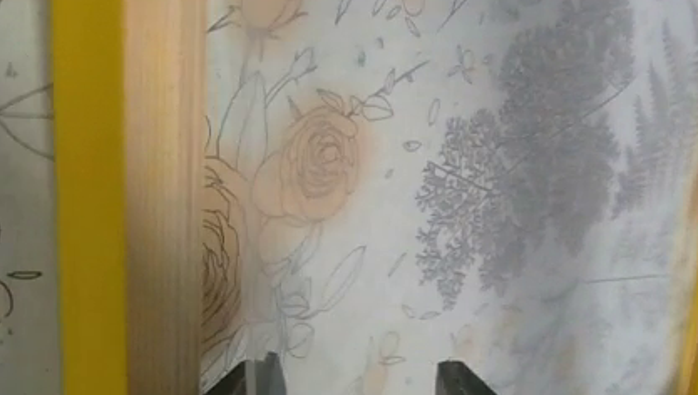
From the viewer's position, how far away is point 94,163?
116 millimetres

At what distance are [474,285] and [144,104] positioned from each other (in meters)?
0.141

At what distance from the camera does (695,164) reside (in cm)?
39.6

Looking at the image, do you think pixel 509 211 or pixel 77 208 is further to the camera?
pixel 509 211

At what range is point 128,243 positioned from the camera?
117 millimetres

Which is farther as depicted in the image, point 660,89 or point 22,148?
point 660,89

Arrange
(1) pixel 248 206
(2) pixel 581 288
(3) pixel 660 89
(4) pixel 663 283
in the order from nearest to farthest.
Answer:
1. (1) pixel 248 206
2. (2) pixel 581 288
3. (3) pixel 660 89
4. (4) pixel 663 283

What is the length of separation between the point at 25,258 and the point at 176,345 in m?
0.030

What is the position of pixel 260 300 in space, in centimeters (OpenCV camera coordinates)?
(-1.9, 2.3, 15.7)

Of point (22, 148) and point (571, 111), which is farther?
point (571, 111)

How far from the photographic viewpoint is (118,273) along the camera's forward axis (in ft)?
0.387

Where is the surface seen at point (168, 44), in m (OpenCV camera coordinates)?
(-0.029, -0.024, 0.118)

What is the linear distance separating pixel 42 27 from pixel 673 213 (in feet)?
1.147

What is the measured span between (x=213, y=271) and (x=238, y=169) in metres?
0.021

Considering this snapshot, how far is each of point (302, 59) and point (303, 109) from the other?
0.034 feet

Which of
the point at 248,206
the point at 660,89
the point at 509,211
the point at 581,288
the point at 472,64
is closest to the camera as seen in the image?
the point at 248,206

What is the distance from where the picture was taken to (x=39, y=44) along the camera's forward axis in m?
0.113

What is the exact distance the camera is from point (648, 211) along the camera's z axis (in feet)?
1.144

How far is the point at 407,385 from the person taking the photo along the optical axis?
210mm

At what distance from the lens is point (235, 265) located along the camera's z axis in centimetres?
15.0

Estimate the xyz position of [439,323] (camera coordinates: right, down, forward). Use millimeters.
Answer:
(28, 39, 217)

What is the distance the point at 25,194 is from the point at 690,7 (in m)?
0.317

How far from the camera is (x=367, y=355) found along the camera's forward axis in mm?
191
